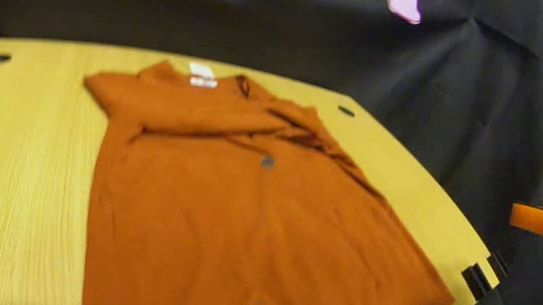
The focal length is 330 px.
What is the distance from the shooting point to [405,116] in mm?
964

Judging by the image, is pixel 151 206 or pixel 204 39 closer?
pixel 151 206

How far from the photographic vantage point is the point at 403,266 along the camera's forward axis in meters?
0.399

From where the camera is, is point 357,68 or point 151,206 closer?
point 151,206

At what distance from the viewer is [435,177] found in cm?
111.1

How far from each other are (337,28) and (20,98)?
0.784 m

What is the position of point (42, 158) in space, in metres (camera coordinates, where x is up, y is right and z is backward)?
(-0.002, -0.233, -0.267)

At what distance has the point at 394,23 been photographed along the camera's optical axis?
0.868 metres

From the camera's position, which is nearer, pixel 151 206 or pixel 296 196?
pixel 151 206

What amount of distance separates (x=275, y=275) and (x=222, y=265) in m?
0.056

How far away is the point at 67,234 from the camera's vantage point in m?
0.214

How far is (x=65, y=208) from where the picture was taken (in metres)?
0.234

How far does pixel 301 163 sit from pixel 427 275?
279mm

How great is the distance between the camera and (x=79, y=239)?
0.708 feet

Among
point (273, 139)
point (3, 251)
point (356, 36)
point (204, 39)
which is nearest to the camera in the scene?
point (3, 251)

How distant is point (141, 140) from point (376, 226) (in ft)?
1.164

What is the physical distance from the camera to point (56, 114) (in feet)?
1.121

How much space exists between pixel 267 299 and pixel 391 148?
67.8cm

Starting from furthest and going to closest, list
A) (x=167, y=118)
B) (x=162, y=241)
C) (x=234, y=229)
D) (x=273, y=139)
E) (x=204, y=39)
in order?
(x=204, y=39), (x=273, y=139), (x=167, y=118), (x=234, y=229), (x=162, y=241)

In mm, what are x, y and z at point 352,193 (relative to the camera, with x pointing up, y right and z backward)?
(-69, 130, -490)

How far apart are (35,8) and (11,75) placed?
0.269 m

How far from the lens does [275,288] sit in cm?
26.9

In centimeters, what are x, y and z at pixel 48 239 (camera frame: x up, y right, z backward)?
(-7.8, -17.5, -20.0)
